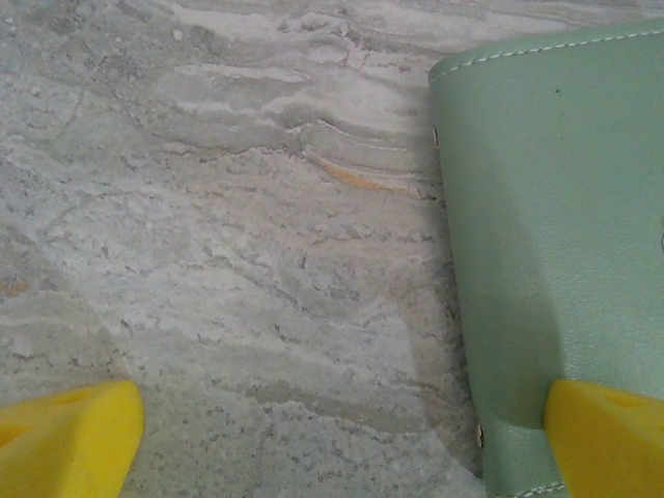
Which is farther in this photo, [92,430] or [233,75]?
[233,75]

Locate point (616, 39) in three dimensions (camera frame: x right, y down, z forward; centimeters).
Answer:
(6.5, -4.8, 9.3)

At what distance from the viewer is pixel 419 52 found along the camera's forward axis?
0.11 meters

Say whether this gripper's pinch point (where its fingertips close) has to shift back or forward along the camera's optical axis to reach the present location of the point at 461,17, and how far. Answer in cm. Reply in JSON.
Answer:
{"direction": "forward", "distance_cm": 2.1}

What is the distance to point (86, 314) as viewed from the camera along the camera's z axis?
0.315 ft

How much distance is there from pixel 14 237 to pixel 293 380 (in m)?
0.07

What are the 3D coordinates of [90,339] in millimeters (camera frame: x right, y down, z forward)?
(-58, 21, 95)

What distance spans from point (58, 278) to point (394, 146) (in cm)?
8.9

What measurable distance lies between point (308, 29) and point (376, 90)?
0.081 ft

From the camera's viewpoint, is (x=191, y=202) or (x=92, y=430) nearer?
(x=92, y=430)

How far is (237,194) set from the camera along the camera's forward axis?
0.336 ft

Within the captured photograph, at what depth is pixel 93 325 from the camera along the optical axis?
96 mm

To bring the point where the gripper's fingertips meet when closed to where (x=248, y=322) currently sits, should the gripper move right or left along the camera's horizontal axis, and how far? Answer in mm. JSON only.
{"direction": "left", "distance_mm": 23}

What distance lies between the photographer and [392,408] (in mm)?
100

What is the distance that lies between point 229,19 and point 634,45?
100 millimetres

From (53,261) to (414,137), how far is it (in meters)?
0.10

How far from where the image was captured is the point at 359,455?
0.10m

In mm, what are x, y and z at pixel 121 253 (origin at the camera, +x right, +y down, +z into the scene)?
(-52, 1, 98)

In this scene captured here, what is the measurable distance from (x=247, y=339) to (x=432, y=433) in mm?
51

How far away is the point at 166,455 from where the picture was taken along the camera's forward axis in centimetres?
9.4

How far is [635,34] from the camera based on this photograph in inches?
3.68

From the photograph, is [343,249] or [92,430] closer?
[92,430]

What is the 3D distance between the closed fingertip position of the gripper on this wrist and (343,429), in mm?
10

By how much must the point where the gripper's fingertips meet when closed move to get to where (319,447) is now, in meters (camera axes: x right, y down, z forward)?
(-0.006, 0.013, 0.005)

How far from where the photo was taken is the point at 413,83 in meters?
0.11
